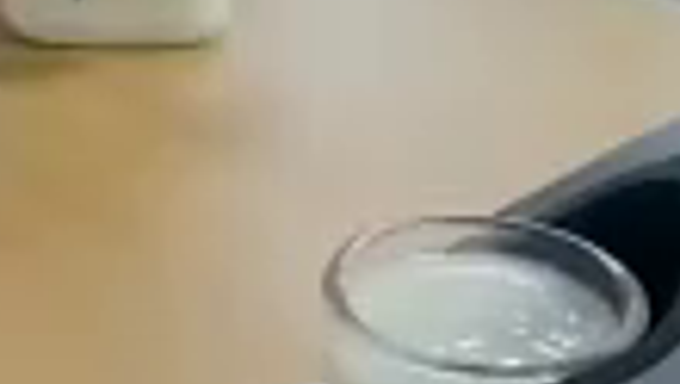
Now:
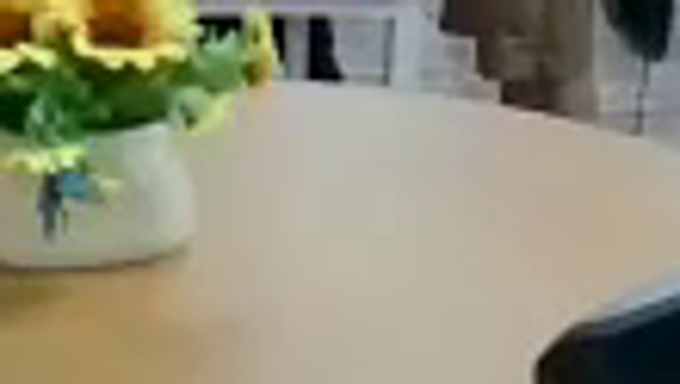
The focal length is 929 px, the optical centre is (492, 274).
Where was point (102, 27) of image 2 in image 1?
out of view
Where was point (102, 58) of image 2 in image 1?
out of view
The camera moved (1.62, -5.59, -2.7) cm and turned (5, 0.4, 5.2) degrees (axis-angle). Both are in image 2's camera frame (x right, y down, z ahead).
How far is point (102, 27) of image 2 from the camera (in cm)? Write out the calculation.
Same point in image 1: out of view, so can't triangulate
Depth ≈ 46.3 cm
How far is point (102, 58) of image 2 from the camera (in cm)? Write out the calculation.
Same point in image 1: out of view, so can't triangulate
Depth ≈ 42.3 cm
